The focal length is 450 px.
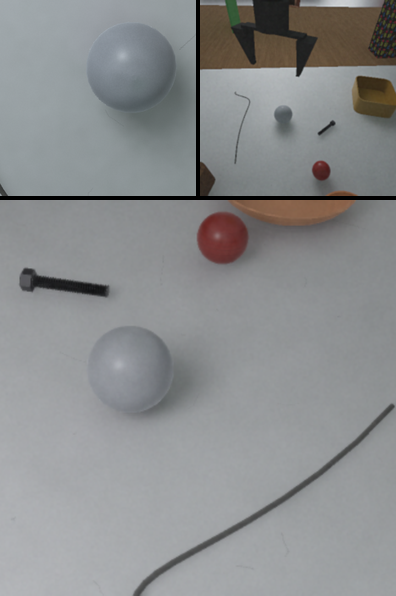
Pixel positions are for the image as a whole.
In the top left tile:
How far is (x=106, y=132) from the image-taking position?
324mm

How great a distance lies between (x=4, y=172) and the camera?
13.10 inches

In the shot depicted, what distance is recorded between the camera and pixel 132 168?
1.086 ft

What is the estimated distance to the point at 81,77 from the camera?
0.313m

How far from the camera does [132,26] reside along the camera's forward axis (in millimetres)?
267

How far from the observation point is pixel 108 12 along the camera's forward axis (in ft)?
0.989

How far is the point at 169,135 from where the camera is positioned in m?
0.324

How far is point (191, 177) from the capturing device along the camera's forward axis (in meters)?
0.332
